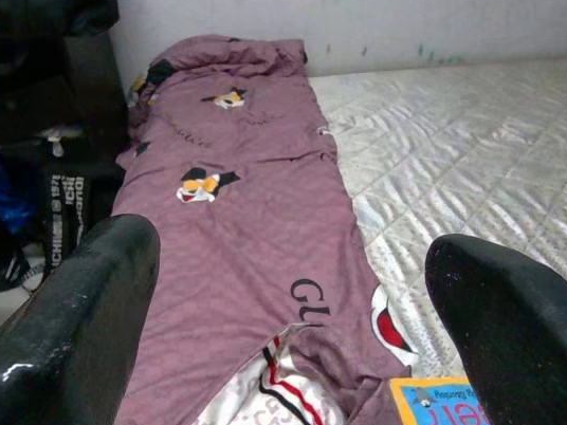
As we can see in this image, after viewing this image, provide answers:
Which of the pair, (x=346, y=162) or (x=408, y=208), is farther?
(x=346, y=162)

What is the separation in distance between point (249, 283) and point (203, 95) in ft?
2.49

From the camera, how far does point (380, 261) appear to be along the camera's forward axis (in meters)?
0.64

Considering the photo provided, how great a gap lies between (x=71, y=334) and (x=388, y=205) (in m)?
0.74

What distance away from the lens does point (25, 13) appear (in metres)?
0.87

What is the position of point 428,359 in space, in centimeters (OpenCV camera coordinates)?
(16.6, 16.9, 49.6)

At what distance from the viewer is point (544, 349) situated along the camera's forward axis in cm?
6.4

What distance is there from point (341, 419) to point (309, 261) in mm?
236

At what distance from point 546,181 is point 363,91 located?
591mm

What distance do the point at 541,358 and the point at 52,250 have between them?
1.20 meters

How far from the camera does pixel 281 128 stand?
3.246ft

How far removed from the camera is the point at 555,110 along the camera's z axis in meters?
1.09

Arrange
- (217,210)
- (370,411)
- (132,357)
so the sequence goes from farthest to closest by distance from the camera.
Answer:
(217,210) > (370,411) > (132,357)

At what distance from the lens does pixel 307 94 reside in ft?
3.85

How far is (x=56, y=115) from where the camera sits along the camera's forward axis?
1.02 metres

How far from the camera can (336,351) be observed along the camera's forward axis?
395 millimetres

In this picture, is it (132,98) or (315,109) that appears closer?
(315,109)

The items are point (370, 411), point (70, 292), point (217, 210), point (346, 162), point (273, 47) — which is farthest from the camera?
point (273, 47)

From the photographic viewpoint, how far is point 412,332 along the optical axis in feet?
1.74

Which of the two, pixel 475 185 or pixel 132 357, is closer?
pixel 132 357

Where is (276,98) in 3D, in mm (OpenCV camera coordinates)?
(-20, -300, 1143)

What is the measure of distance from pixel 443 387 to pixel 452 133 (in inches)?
27.16

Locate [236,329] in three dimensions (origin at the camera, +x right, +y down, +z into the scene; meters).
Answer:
(-0.057, 0.139, 0.509)
